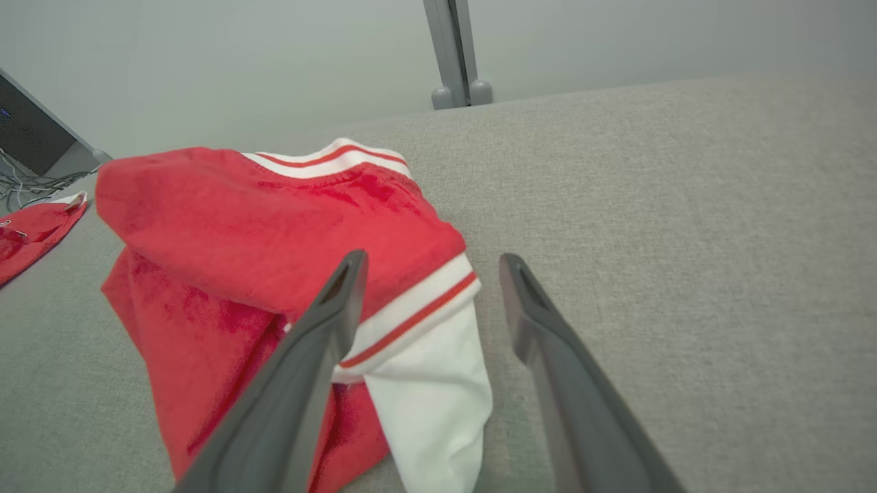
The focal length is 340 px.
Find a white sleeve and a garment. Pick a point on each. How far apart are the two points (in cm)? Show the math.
White sleeve: pixel (427, 385), depth ~ 13.1 cm
Garment: pixel (238, 224), depth ~ 13.3 cm
Gap in the image plane ~ 9.9 cm
Depth gap = 13.3 - 13.1 = 0.2 cm
Distance = sqrt(gap in the image plane**2 + depth gap**2) = sqrt(9.9**2 + 0.2**2) = 9.9 cm
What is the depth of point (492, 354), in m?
0.17
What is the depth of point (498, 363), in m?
0.17
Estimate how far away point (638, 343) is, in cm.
16.1
